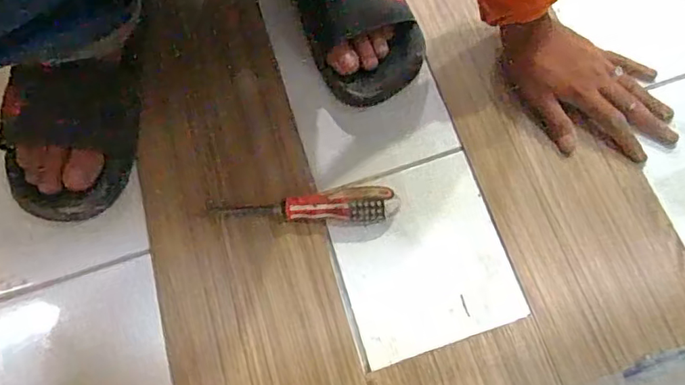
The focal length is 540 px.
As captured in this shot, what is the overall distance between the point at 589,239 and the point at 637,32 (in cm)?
32.9

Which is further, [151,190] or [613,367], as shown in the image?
[151,190]

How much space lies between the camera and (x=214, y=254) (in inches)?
20.08

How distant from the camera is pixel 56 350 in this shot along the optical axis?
19.77 inches

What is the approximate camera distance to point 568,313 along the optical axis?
18.89 inches

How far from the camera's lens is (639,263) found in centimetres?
48.7

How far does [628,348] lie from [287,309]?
0.296 metres

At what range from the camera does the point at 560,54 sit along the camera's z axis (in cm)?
51.1

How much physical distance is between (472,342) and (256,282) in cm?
19.6

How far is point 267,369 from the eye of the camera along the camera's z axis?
0.480m

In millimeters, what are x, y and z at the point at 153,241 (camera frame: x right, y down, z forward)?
(-173, 43, 519)

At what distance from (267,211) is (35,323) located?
0.724ft

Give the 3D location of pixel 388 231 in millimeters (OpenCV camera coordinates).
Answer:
(44, 35, 510)

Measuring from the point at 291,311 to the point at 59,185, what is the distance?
0.794ft

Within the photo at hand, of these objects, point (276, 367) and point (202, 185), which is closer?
point (276, 367)

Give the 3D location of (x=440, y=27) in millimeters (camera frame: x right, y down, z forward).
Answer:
(108, -181, 570)

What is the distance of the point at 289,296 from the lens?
0.496 m

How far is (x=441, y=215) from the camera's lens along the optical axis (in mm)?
512

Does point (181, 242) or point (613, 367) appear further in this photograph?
point (181, 242)

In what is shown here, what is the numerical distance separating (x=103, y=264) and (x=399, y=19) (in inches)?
14.50

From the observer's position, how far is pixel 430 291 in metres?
0.495
